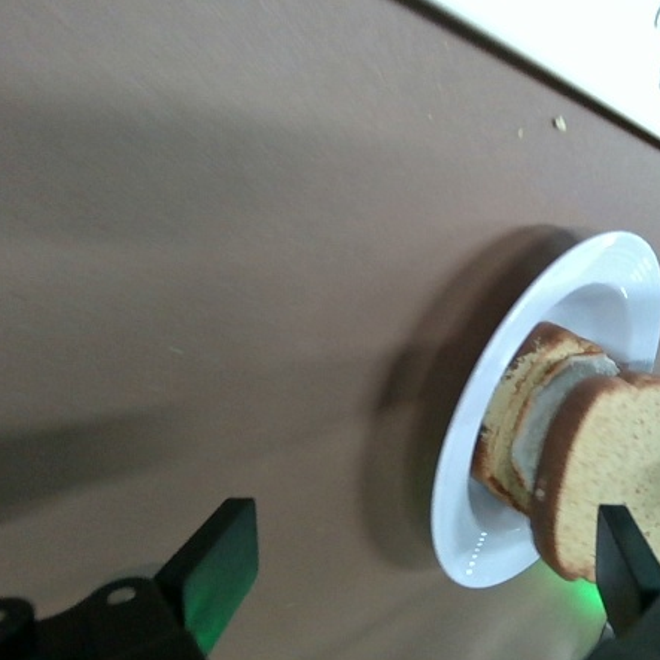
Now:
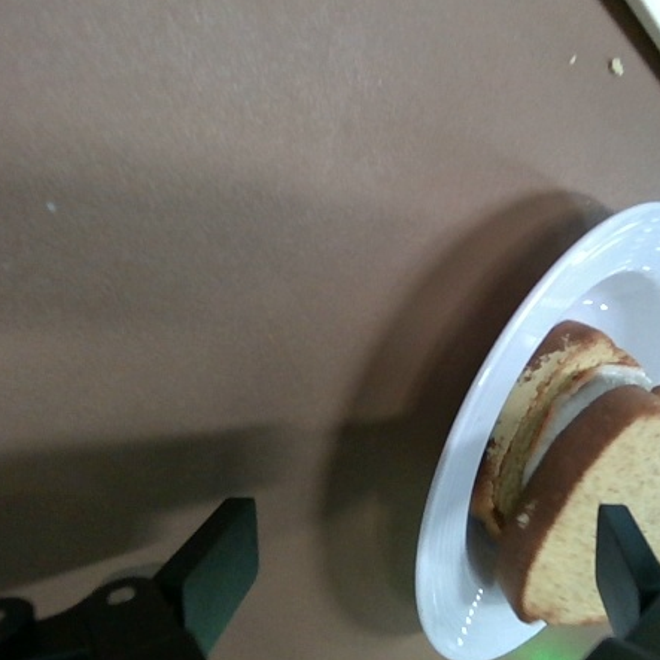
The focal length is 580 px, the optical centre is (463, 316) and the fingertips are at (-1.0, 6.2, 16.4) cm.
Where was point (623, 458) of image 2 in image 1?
[601, 427]
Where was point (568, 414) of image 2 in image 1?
[543, 401]
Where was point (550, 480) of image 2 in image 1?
[551, 457]
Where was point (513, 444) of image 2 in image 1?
[500, 428]
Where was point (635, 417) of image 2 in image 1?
[600, 395]
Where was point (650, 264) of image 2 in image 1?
[607, 276]
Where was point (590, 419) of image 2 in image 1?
[566, 403]
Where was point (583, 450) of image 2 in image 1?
[566, 427]
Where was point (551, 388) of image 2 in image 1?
[528, 382]
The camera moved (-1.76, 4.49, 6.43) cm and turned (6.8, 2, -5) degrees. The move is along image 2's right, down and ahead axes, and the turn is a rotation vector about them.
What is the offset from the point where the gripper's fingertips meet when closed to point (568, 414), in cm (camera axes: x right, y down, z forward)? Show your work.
In image 1: (543, 401)
Lens distortion: small
Without the rotation = (543, 401) rotated by (-6.8, -2, 5) degrees = (513, 478)
Shift in y = 478 − 414 = 64 px
Pixels from centre = 478 − 316 = 162 px
Depth = (focal length × move down − pixels from centre × move ahead) / shift = (580 × 4.49 − 162 × 6.43) / 64 = (2604.2 − 1041.66) / 64 = 1562.54 / 64 = 24.4 cm
Right of the camera = (x − centre x) × depth / focal length = (568 − 463) × 24.4 / 580 = 4.4 cm
Down from the camera = (y − centre y) × depth / focal length = (414 − 316) × 24.4 / 580 = 4.1 cm
Offset = (right, down, depth) − fingertips = (4.4, 4.1, 24.4) − (-1.0, 6.2, 16.4) = (5.4, -2.1, 8.0) cm
Is that point where the fingertips would close? no
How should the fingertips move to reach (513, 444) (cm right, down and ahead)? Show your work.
In image 1: (500, 428)
Lens distortion: small
Without the rotation = (500, 428) rotated by (-6.8, -2, 5) degrees = (467, 503)
Shift in y = 503 − 444 = 59 px
Pixels from centre = 503 − 316 = 187 px
Depth = (focal length × move down − pixels from centre × move ahead) / shift = (580 × 4.49 − 187 × 6.43) / 59 = (2604.2 − 1202.41) / 59 = 1401.79 / 59 = 23.8 cm
Right of the camera = (x − centre x) × depth / focal length = (513 − 463) × 23.8 / 580 = 2.1 cm
Down from the camera = (y − centre y) × depth / focal length = (444 − 316) × 23.8 / 580 = 5.3 cm
Offset = (right, down, depth) − fingertips = (2.1, 5.3, 23.8) − (-1.0, 6.2, 16.4) = (3.1, -0.9, 7.4) cm
Is that point where the fingertips would close? no
